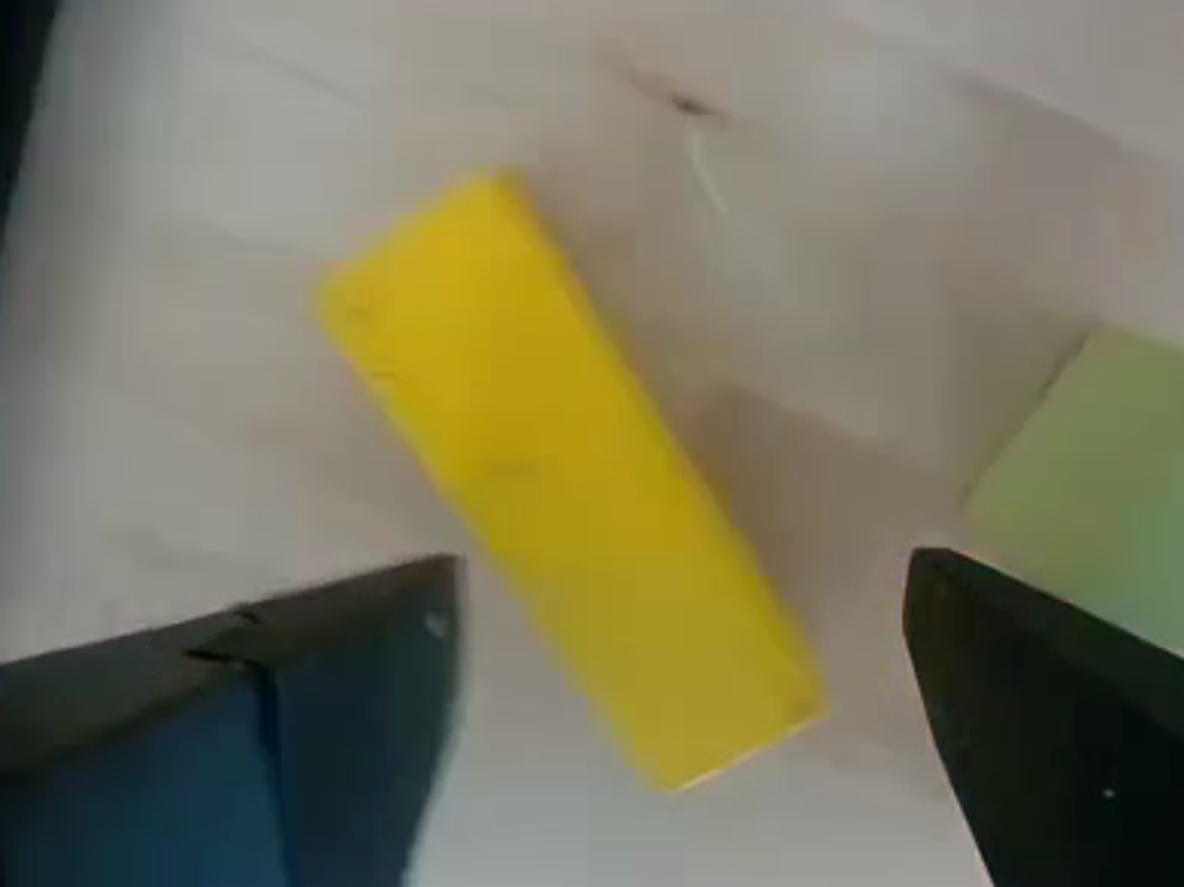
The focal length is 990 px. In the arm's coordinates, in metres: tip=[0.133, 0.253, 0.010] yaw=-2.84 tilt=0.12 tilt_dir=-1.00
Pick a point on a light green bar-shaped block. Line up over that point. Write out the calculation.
Light green bar-shaped block: at (1176, 504)
Spot straight below the gripper: (684, 573)
Gap right in the picture ≈ 0.046 m
Gap up in the picture ≈ 0.014 m
Picture right, in the arm's axes = (cos(yaw), sin(yaw)) = (cos(-2.84), sin(-2.84)) = (-0.955, -0.297)
Picture up, in the arm's axes = (-sin(yaw), cos(yaw)) = (0.297, -0.955)
Move = gap right · picture right + gap up · picture up = 0.046 · (-0.955, -0.297) + 0.014 · (0.297, -0.955) = (-0.040, -0.027) m
New position = tip + move = (0.133, 0.253) + (-0.040, -0.027) = (0.093, 0.226) m
Length of the move = √((-0.040)² + (-0.027)²) = 0.048 m
Lined up before moving (within 0.02 m)? 0.048 ≥ 0.02, so no
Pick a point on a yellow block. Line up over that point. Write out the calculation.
Yellow block: at (470, 331)
Spot straight below the gripper: (684, 573)
Gap right in the picture ≈ -0.025 m
Gap up in the picture ≈ 0.029 m
Picture right, in the arm's axes = (cos(yaw), sin(yaw)) = (cos(-2.84), sin(-2.84)) = (-0.955, -0.297)
Picture up, in the arm's axes = (-sin(yaw), cos(yaw)) = (0.297, -0.955)
Move = gap right · picture right + gap up · picture up = -0.025 · (-0.955, -0.297) + 0.029 · (0.297, -0.955) = (0.032, -0.020) m
New position = tip + move = (0.133, 0.253) + (0.032, -0.020) = (0.165, 0.233) m
Length of the move = √(0.032² + (-0.020)²) = 0.038 m
Lined up before moving (within 0.02 m)? 0.038 ≥ 0.02, so no
